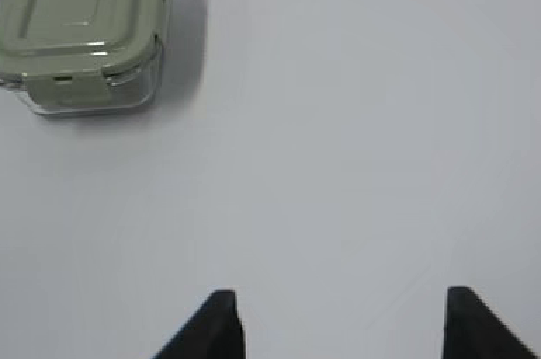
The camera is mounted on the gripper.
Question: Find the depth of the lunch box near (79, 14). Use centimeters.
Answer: 41.7 cm.

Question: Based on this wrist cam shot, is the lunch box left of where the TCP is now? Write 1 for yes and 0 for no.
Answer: 1

